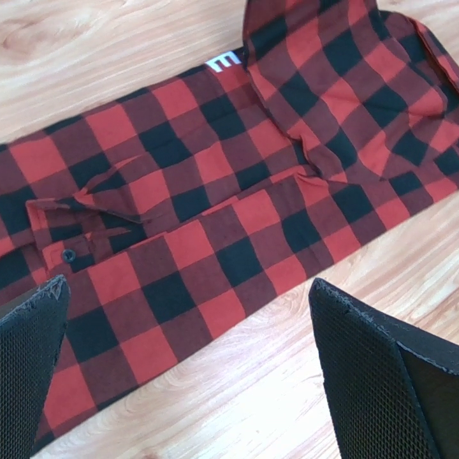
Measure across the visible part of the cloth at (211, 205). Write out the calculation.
Physical size ≈ 26.0 cm
Edges: (141, 90), (270, 301)
Apparent size = √((270 - 141)² + (301 - 90)²) = 247 px
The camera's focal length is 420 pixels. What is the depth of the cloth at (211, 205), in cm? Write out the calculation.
Depth = focal length × physical size / apparent size = 420 × 26.0 / 247 = 44.2 cm
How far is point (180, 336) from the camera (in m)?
0.380
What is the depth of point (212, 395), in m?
0.378
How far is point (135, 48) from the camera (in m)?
0.471
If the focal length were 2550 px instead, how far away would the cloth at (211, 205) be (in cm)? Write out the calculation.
Depth = focal length × physical size / apparent size = 2550 × 26.0 / 247 = 268.4 cm
